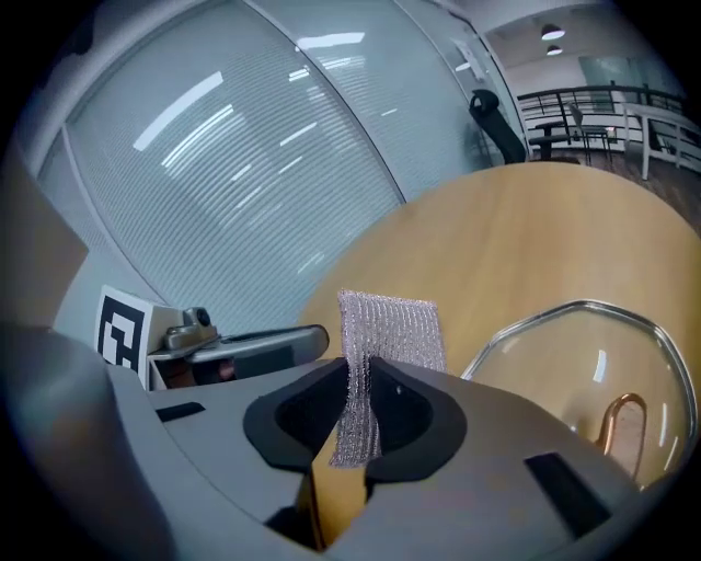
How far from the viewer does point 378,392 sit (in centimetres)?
9.0

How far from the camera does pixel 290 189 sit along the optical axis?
20.69 inches

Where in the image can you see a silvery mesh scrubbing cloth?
[385,330]

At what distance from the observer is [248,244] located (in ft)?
1.69

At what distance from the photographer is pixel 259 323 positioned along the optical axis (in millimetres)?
605

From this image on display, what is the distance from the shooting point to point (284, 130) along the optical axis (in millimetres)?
442

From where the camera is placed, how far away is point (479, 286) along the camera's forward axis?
21.9cm

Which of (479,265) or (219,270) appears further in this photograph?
(219,270)

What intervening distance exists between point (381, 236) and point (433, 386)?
1.808 feet

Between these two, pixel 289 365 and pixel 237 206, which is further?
pixel 237 206

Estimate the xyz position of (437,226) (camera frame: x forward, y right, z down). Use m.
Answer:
(0.403, 0.216, -0.140)

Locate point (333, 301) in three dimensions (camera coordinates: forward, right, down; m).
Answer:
(0.449, -0.063, 0.063)

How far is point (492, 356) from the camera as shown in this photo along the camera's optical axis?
0.15m

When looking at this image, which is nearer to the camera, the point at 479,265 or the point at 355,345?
the point at 355,345

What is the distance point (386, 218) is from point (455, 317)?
56.7 centimetres

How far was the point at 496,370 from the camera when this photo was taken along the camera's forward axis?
0.13m

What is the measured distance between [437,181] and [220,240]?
3.481 feet

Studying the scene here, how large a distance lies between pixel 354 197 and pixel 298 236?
27.7cm
